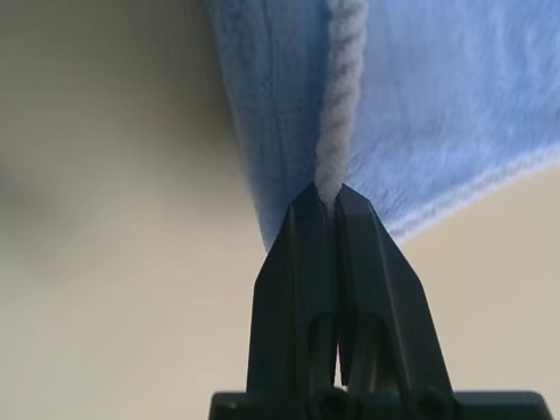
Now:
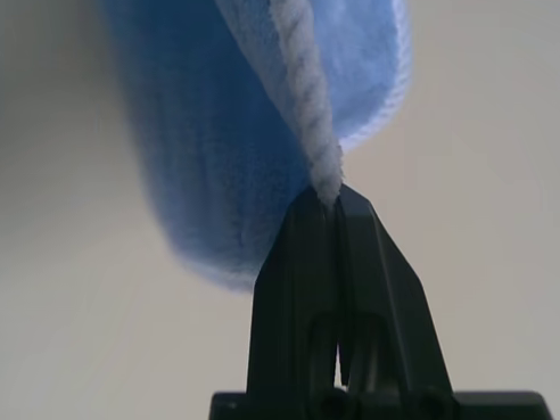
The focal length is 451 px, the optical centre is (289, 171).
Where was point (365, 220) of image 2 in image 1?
on the gripper
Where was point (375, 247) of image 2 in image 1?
on the gripper
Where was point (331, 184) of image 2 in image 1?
moved
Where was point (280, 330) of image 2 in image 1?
on the gripper
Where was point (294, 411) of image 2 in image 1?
on the gripper
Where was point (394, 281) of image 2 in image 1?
on the gripper
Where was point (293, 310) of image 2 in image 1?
on the gripper
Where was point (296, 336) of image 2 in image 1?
on the gripper
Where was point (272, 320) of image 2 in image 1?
on the gripper
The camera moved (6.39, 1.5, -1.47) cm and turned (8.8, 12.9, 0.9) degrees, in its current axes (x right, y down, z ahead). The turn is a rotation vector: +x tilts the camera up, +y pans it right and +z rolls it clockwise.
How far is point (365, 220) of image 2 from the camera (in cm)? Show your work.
In image 1: it moves with the camera, so can't triangulate
Depth ≈ 9.9 cm
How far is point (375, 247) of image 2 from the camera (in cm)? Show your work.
In image 1: it moves with the camera, so can't triangulate
Depth ≈ 9.2 cm
